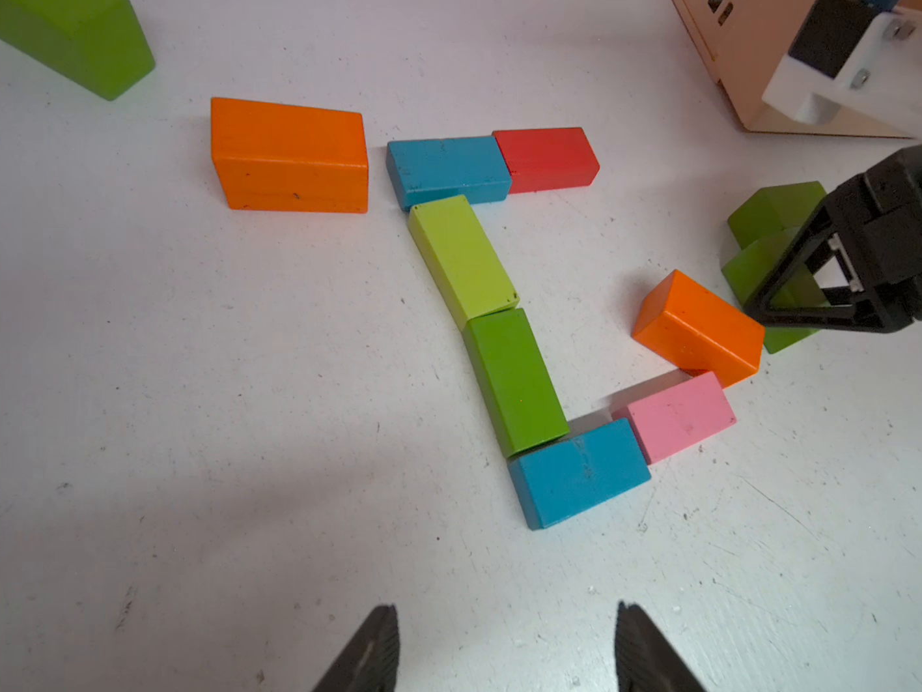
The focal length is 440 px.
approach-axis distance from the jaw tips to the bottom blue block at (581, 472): 9.0 centimeters
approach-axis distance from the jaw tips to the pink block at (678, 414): 12.3 centimeters
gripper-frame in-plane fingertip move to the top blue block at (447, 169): 2.8 centimeters left, then 7.8 centimeters up
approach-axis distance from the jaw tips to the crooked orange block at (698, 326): 14.7 centimeters
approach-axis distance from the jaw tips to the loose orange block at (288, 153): 13.9 centimeters
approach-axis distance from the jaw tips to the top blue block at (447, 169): 18.1 centimeters
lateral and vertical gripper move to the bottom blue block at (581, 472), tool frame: 3.4 centimeters right, then 3.0 centimeters down
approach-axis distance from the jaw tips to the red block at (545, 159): 20.8 centimeters
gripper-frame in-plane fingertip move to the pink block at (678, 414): 8.6 centimeters right, then 2.2 centimeters down
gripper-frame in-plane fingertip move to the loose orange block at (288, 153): 8.9 centimeters left, then 8.6 centimeters up
